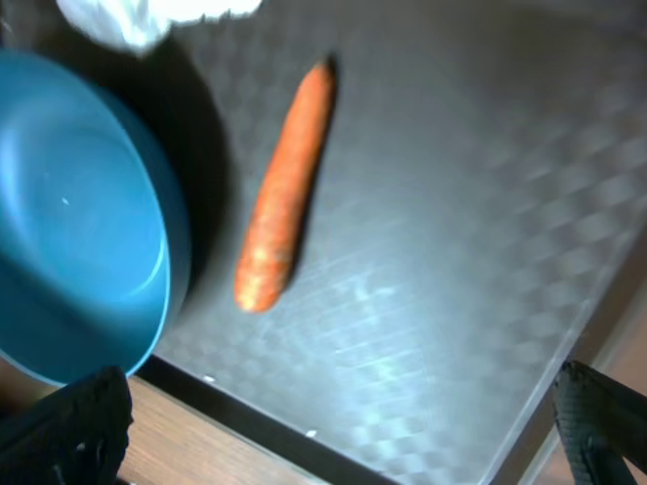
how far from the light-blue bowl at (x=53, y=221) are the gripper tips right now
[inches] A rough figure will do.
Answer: roughly 12 in
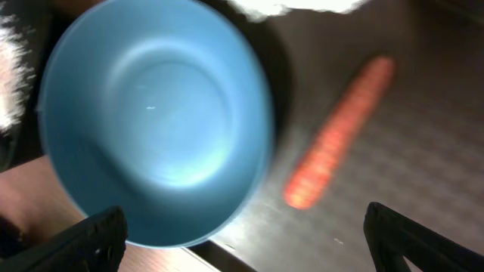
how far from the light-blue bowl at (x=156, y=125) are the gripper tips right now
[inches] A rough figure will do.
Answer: roughly 7 in
